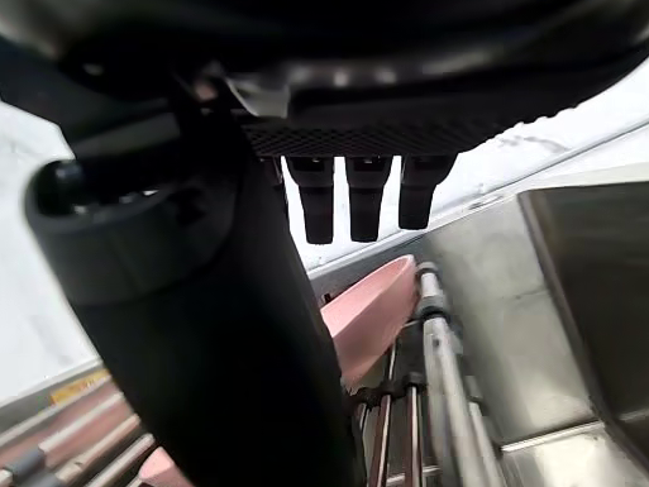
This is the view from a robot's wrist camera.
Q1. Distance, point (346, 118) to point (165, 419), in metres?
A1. 0.055

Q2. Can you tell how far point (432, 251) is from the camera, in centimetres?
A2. 32.3

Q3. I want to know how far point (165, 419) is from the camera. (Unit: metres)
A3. 0.061

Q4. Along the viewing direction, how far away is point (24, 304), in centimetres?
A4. 62.5

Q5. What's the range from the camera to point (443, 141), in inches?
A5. 2.7

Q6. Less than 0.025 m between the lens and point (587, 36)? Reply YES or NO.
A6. NO

